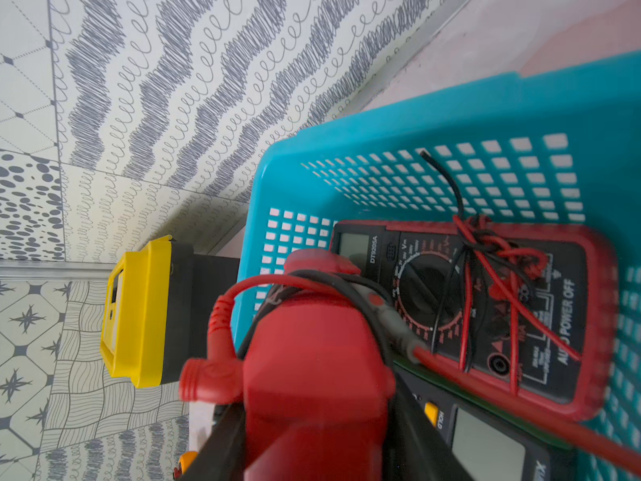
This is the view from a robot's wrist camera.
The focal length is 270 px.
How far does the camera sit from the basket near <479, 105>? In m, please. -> 0.101 m.
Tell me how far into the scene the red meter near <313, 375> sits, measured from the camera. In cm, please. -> 7.2 cm.
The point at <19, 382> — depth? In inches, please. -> 20.7 in.
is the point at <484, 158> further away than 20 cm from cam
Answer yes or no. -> No.
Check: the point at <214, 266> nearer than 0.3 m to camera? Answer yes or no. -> No.
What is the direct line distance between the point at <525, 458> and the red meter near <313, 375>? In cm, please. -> 14.8 cm.
